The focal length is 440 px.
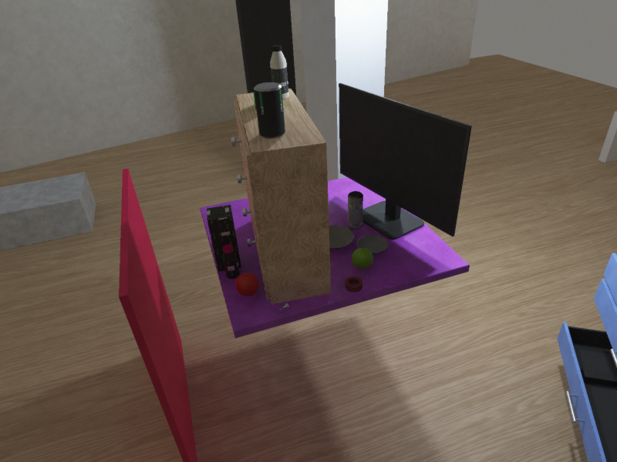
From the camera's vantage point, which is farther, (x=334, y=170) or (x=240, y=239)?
(x=334, y=170)

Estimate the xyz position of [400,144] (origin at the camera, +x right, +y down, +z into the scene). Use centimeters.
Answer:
(30.0, -28.3, 143.5)

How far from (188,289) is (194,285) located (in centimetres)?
4.2

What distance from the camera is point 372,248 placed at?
1490mm

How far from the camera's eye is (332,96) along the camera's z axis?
93.55 inches

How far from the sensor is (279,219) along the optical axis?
1.142 meters

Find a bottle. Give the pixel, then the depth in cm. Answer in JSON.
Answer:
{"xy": [230, 262], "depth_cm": 136.4}

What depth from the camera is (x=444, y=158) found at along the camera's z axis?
129.7 cm

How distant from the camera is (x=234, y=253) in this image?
1366mm

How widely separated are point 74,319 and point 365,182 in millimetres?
1693

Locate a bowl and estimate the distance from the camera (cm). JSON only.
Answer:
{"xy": [372, 243], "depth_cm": 151.2}

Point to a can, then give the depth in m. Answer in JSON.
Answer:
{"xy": [270, 109], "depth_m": 1.052}

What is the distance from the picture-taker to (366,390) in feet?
6.050

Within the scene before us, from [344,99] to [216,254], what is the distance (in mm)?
726

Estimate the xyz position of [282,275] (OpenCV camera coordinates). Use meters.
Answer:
(-0.073, 0.125, 1.244)

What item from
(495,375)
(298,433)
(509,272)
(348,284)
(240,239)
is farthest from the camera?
(509,272)

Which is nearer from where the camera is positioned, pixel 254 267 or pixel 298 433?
pixel 254 267

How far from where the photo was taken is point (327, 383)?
1.880m

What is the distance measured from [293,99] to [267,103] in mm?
328

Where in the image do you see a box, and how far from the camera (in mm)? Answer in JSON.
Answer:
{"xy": [222, 232], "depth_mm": 1359}

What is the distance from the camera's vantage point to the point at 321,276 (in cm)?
127.6
